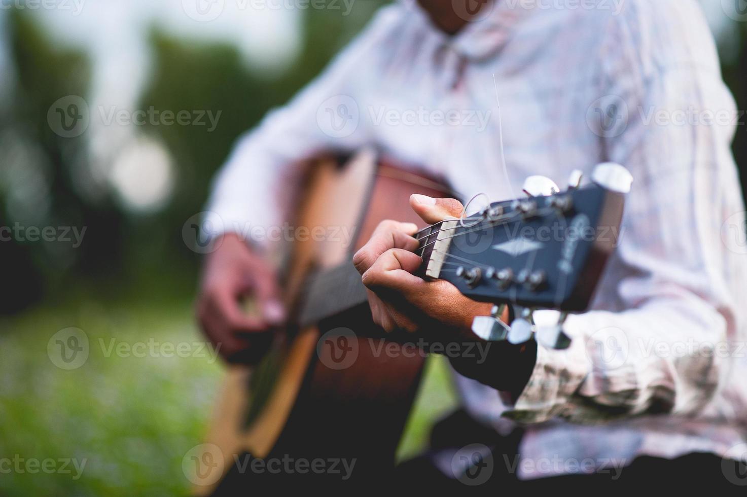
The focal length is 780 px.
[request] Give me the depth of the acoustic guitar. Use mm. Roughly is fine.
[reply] about 896 mm
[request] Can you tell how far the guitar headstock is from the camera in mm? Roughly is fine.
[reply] about 538 mm
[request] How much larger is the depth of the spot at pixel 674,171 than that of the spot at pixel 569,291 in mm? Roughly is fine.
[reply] about 261 mm
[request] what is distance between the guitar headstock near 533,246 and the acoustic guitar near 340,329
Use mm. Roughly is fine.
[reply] about 400 mm
